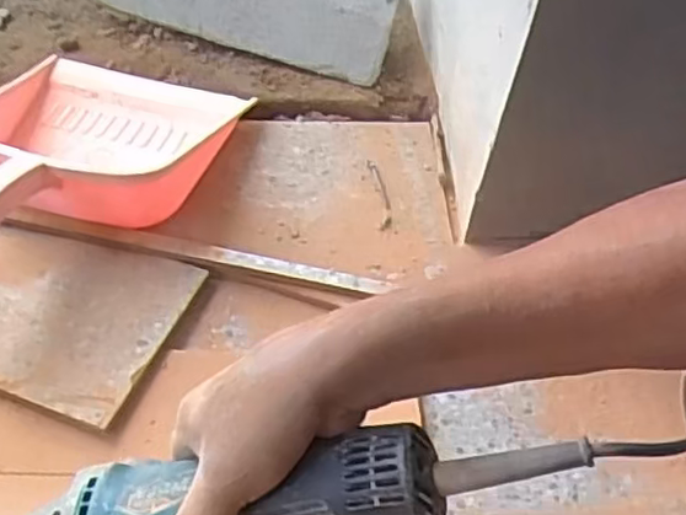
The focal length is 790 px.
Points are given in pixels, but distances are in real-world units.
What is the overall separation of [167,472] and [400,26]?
0.675 metres

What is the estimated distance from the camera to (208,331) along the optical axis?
0.654m

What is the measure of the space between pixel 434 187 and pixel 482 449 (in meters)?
0.271

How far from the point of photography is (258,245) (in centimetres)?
70.6

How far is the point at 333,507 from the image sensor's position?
14.66 inches

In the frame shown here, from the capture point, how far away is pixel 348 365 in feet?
1.193

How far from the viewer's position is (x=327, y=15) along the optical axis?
0.845 metres

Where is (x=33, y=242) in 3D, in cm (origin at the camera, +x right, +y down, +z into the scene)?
(-26.4, -1.3, 67.9)

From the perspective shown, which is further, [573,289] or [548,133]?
[548,133]

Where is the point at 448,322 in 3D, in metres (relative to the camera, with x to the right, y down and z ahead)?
(0.049, 0.030, 0.369)

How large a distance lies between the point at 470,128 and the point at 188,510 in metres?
0.464

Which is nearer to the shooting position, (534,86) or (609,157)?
(534,86)

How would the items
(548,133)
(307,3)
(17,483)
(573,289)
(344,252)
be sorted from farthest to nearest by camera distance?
(307,3), (344,252), (548,133), (17,483), (573,289)

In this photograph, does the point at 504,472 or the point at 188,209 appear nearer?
the point at 504,472

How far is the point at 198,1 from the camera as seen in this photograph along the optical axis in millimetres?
847

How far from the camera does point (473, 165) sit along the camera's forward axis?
0.708 metres

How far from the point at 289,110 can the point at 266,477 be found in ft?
1.689

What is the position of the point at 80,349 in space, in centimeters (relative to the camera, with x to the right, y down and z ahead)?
(-20.1, 7.0, 61.2)

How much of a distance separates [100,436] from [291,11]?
0.491 m

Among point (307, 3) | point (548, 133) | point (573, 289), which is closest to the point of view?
point (573, 289)

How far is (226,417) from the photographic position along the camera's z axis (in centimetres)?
37.0

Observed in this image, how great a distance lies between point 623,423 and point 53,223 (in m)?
0.500

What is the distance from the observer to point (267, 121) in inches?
31.92
